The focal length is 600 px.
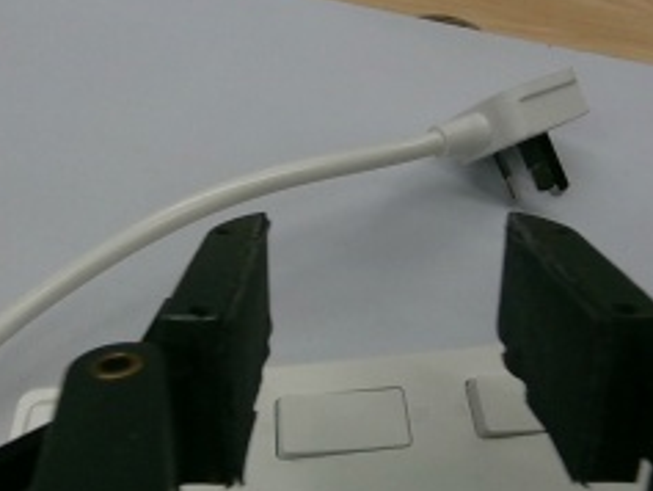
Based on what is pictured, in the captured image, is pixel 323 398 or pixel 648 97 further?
pixel 648 97

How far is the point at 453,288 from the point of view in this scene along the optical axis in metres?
0.184

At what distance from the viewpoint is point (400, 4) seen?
0.319 m

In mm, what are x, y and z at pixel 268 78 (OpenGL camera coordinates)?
(-24, 70, -251)

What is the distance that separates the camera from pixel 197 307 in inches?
3.04

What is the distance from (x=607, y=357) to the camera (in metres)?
0.071

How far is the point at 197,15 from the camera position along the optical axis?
0.282 meters

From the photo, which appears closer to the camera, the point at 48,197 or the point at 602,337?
the point at 602,337

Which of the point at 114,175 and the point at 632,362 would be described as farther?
the point at 114,175

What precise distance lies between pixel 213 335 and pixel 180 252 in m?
0.129

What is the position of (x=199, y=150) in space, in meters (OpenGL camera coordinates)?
(-0.048, 0.036, -0.227)

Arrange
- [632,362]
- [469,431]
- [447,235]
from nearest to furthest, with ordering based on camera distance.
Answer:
[632,362], [469,431], [447,235]

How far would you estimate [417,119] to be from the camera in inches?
9.04

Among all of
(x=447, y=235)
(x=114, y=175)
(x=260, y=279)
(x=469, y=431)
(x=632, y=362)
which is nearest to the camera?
(x=632, y=362)

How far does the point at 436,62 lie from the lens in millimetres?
251

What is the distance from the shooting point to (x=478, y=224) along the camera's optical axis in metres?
0.198

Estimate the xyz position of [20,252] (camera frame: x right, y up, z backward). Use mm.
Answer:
(-102, -2, -201)

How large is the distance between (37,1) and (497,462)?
11.82 inches

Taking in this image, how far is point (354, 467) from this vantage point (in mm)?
129

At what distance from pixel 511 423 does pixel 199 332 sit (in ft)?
0.280

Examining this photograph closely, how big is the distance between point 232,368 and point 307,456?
0.063m

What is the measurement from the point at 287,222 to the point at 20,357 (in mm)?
91

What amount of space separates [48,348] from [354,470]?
103 millimetres
